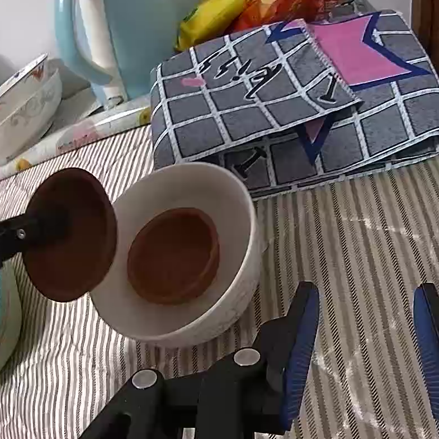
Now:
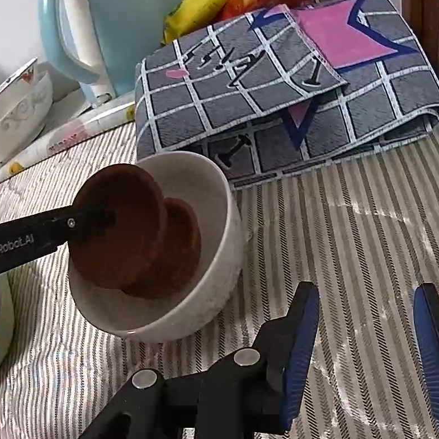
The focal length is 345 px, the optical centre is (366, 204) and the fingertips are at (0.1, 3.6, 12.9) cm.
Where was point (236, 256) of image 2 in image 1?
[256, 268]
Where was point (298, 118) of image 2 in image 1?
[313, 134]
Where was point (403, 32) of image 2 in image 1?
[416, 51]
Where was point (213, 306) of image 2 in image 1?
[234, 315]
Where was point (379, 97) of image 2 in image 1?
[392, 117]
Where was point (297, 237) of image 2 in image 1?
[312, 250]
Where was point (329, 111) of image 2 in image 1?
[344, 128]
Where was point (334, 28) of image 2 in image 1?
[350, 46]
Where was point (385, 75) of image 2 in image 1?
[399, 96]
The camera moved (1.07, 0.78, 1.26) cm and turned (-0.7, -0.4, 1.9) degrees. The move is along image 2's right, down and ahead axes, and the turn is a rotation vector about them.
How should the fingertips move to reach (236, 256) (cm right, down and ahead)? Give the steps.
Same point in image 1: (256, 268)
Lens distortion: too large to triangulate
Estimated depth ≈ 17.3 cm
Right of the camera ≈ -7.0 cm
Down from the camera ≈ 2.8 cm
Offset = (right, down, depth) − fingertips = (-7.0, 2.8, 17.3) − (0.1, 3.6, 12.9) = (-7.1, -0.8, 4.4) cm
Would the fingertips close on that exact spot? no
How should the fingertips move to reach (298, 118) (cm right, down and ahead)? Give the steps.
Same point in image 1: (313, 134)
Lens distortion: too large to triangulate
Estimated depth ≈ 26.8 cm
Right of the camera ≈ -5.5 cm
Down from the camera ≈ -6.9 cm
Offset = (right, down, depth) − fingertips = (-5.5, -6.9, 26.8) − (0.1, 3.6, 12.9) = (-5.6, -10.5, 13.9) cm
Would the fingertips close on that exact spot? no
